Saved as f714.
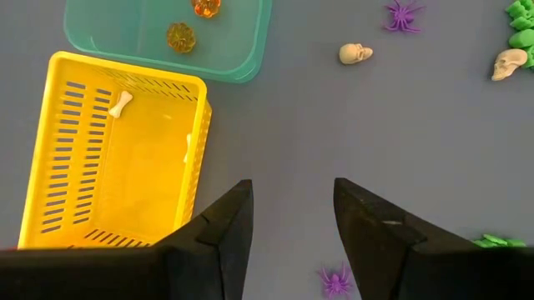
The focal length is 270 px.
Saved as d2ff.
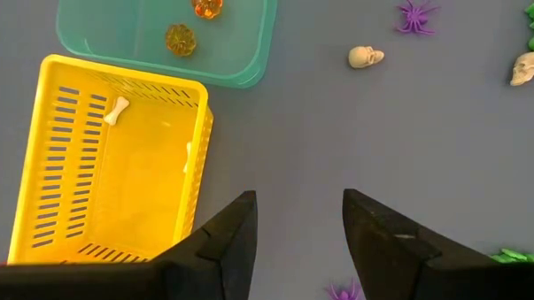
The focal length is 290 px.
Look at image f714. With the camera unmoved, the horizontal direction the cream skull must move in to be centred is left.
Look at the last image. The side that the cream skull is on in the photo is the right.
